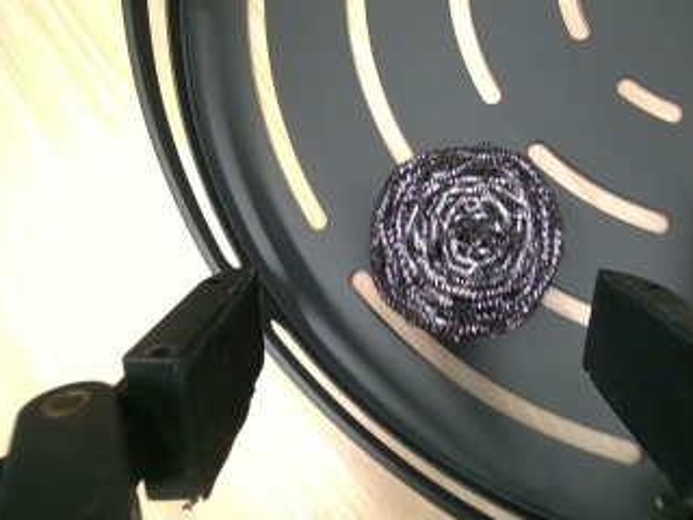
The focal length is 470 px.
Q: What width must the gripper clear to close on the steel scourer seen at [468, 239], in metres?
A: 0.055 metres.
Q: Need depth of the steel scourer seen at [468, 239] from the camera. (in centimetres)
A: 13.4 centimetres.
